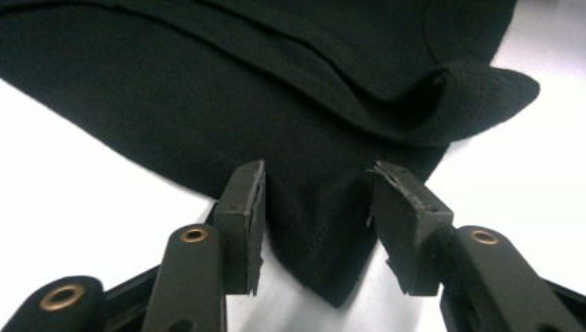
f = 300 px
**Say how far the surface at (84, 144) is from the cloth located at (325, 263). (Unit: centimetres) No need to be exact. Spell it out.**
ten centimetres

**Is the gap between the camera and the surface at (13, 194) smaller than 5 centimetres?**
no

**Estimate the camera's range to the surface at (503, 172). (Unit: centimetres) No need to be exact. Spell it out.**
thirteen centimetres

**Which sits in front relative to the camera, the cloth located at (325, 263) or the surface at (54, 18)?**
the cloth located at (325, 263)

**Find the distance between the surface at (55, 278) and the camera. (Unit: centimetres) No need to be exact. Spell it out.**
nine centimetres

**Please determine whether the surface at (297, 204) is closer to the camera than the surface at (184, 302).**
no

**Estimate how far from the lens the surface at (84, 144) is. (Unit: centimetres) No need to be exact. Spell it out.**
twelve centimetres

